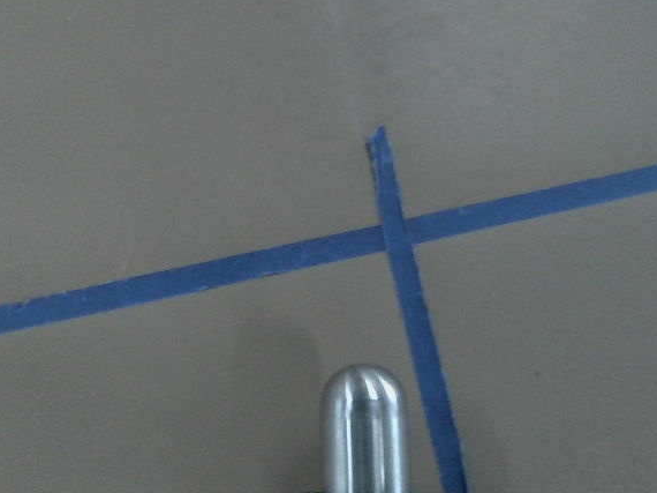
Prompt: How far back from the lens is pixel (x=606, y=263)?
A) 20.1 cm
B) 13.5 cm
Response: A

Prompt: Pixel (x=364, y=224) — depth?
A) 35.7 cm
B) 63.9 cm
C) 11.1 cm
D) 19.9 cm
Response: D

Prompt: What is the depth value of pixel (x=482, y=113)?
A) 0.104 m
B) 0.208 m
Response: B

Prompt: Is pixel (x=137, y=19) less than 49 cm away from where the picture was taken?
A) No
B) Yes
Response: B

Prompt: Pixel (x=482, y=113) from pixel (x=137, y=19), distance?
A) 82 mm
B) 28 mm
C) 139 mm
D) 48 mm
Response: C

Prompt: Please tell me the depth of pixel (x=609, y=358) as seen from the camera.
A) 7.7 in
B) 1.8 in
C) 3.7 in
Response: A

